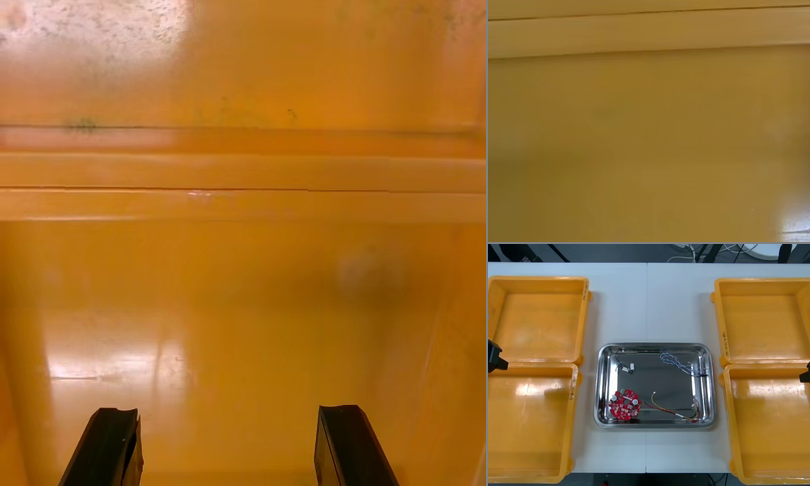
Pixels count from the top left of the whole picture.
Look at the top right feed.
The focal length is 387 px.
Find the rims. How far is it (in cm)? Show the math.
Pixel: (674, 16)
Endpoints: (672, 13), (674, 50)
Size in the image = √((674 - 672)² + (50 - 13)²) = 37 px
Actual size ≈ 1.5 cm
Distance = focal length × actual size / size in the image = 387 × 1.5 / 37 = 15.7 cm
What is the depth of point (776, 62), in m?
0.227
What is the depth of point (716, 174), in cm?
24.5
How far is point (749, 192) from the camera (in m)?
0.249
